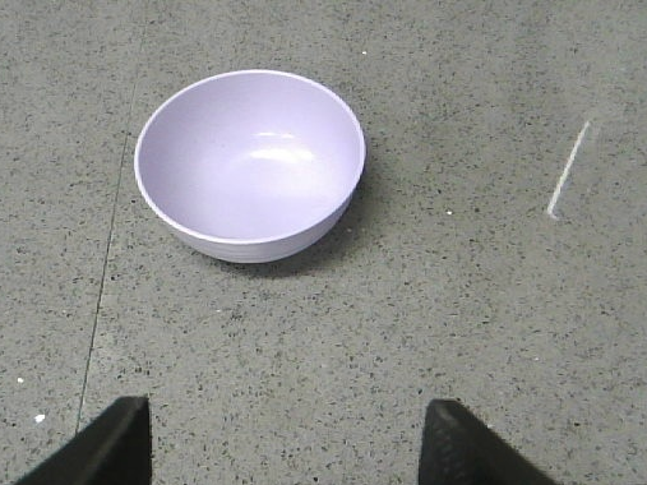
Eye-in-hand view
Straight-line range from the fingertips to the bowl at (x=249, y=158): 32.0 cm.
